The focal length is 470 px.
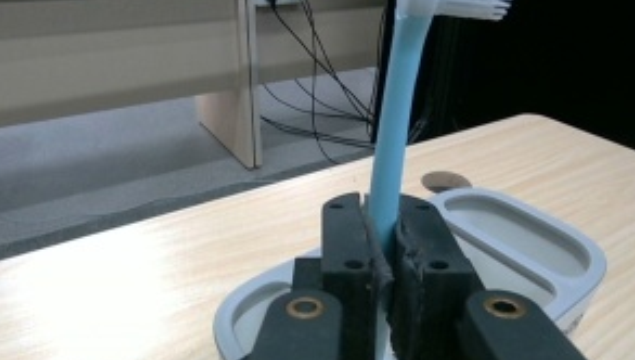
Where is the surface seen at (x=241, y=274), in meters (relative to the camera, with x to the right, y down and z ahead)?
(-0.054, 0.068, 0.337)

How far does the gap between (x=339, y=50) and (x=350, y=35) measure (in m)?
0.065

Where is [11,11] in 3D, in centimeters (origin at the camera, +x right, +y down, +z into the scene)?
(-75.2, -41.3, 119.5)

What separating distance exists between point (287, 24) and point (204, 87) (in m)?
0.336

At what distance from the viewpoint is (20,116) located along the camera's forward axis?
1.318 meters

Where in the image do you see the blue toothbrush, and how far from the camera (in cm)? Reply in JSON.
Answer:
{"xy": [395, 103], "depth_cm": 9.0}

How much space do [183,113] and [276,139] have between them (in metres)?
0.580

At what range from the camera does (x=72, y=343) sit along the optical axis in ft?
0.917

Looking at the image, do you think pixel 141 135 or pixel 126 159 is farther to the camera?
pixel 141 135

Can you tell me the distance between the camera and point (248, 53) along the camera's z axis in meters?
1.527

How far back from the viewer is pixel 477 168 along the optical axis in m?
0.482

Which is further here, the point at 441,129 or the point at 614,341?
the point at 441,129

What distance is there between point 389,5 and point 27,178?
4.595 feet

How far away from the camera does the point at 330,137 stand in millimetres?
1979

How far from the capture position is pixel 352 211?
10.6cm

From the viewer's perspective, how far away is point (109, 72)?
136.7cm

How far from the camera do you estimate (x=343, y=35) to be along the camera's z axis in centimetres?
166.9

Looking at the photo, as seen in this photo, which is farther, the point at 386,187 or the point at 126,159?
the point at 126,159
